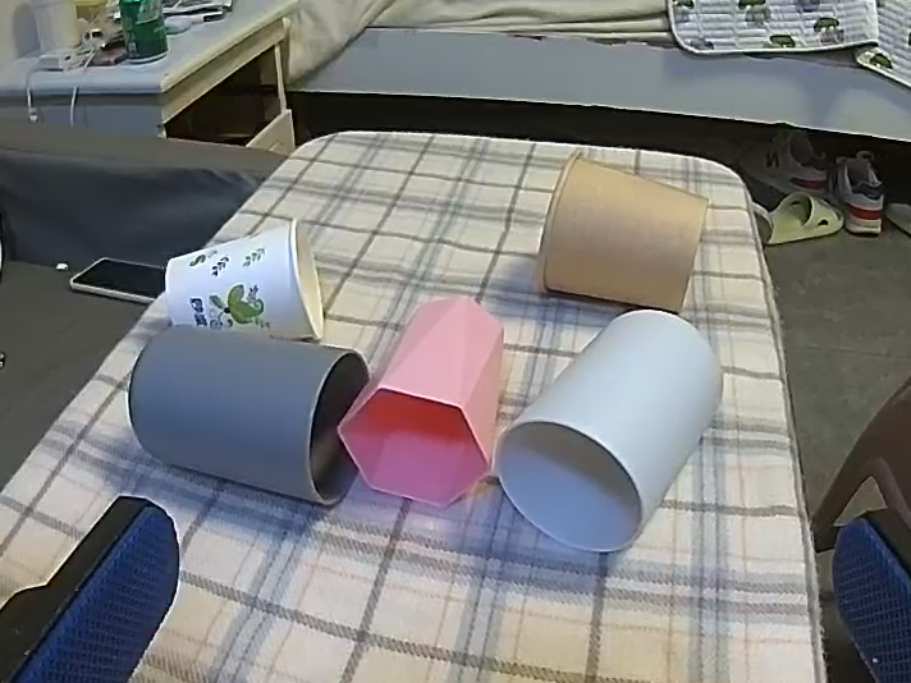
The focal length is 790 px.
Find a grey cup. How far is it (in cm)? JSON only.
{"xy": [238, 412], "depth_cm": 32.4}
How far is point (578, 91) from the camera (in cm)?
146.4
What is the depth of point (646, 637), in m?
0.293
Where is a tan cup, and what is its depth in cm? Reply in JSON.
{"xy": [625, 230], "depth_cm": 44.9}
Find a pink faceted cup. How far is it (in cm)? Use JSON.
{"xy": [426, 412], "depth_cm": 33.0}
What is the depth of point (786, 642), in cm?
28.7
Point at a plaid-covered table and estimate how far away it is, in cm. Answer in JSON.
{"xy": [459, 672], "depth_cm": 28.1}
